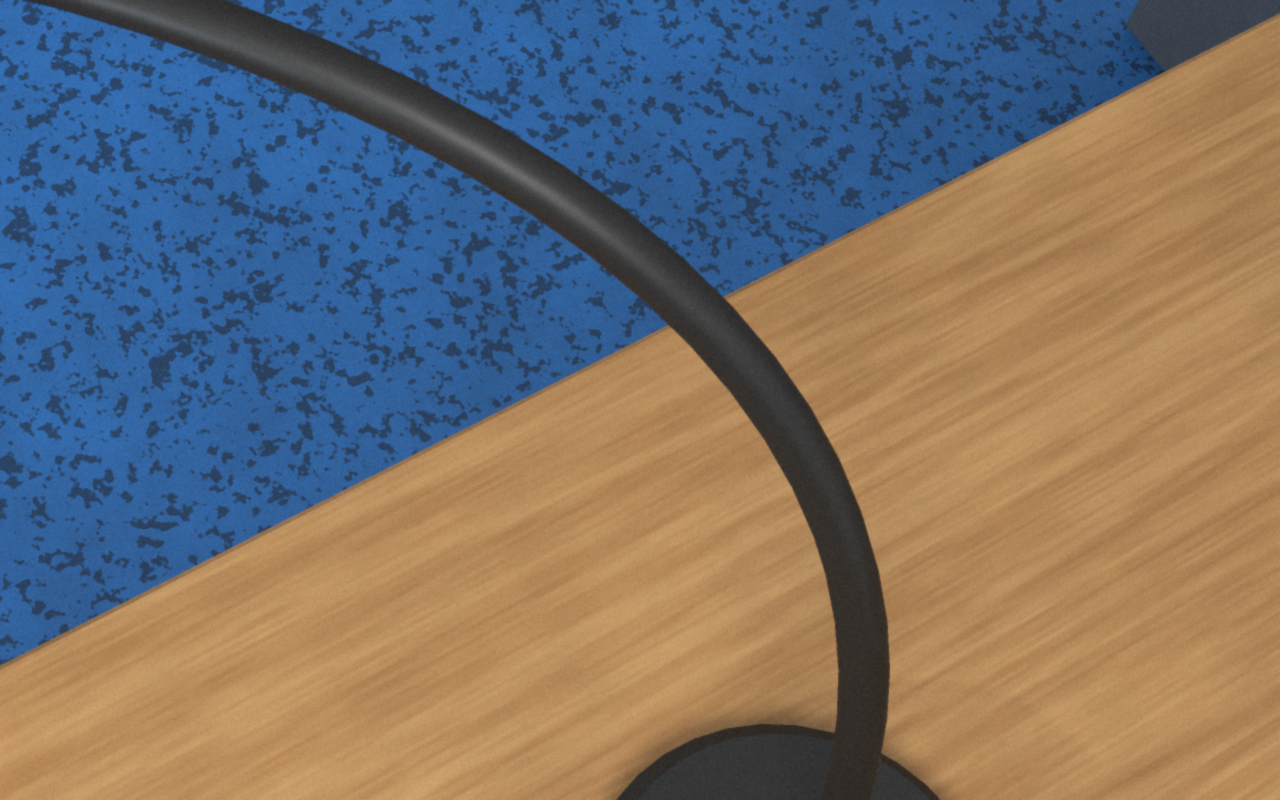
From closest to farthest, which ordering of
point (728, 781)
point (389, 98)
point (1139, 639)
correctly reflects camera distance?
point (389, 98) → point (728, 781) → point (1139, 639)

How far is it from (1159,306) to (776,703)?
0.187 metres

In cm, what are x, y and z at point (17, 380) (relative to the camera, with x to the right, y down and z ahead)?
(-31.1, -1.0, 164.7)

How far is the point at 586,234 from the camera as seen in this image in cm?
64.0

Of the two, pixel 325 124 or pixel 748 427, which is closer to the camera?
pixel 748 427

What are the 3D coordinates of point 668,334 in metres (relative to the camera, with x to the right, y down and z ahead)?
(0.008, -0.019, 0.953)

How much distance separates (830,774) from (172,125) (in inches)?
40.68

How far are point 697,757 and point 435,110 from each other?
28.2 cm

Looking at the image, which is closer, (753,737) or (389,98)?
(389,98)

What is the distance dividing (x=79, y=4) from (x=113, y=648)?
26.9 cm

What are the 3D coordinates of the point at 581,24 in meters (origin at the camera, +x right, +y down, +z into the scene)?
(-0.032, -0.208, 1.826)

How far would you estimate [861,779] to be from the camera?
0.771 meters

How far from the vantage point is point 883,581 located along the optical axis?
92.5 centimetres

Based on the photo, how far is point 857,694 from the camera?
738 mm

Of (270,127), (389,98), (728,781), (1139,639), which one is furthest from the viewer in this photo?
(270,127)

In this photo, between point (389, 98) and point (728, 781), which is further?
point (728, 781)

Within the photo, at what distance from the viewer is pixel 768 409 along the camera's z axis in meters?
0.664

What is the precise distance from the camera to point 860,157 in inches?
71.52

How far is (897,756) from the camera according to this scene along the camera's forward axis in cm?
89.8

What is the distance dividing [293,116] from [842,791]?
1038 millimetres

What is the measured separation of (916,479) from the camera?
3.097 ft

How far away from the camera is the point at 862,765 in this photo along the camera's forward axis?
2.509 ft

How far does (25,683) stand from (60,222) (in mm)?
865
